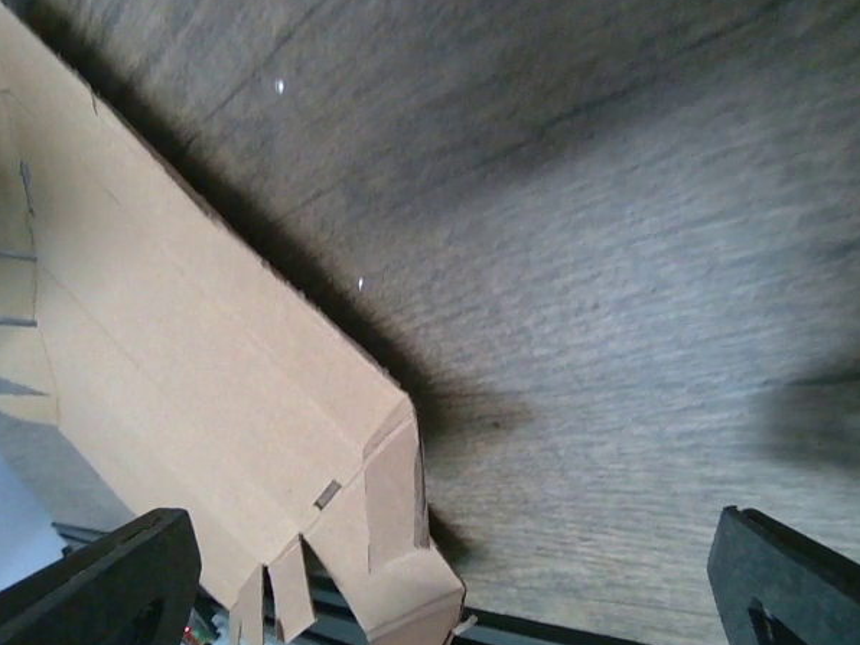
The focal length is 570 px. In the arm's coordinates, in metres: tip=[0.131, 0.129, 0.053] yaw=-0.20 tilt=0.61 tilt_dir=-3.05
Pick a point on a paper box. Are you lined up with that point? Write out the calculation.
Paper box: at (199, 384)
Spot straight below the gripper: (568, 397)
Error right in the picture ~ -0.152 m
Error up in the picture ~ -0.062 m (as if seen from straight overhead; perspective puts the point's pixel above the landing spot)
Picture right, in the arm's axes = (cos(yaw), sin(yaw)) = (cos(-0.20), sin(-0.20)) = (0.980, -0.199)
Picture up, in the arm's axes = (-sin(yaw), cos(yaw)) = (0.199, 0.980)
Move = error right * picture right + error up * picture up = -0.152 * (0.980, -0.199) + (-0.062) * (0.199, 0.980) = (-0.161, -0.031) m
New position = tip + move = (0.131, 0.129) + (-0.161, -0.031) = (-0.030, 0.098) m
Length of the move = sqrt((-0.161)**2 + (-0.031)**2) = 0.164 m
Lined up (within 0.02 m)? 0.164 >= 0.02, so no
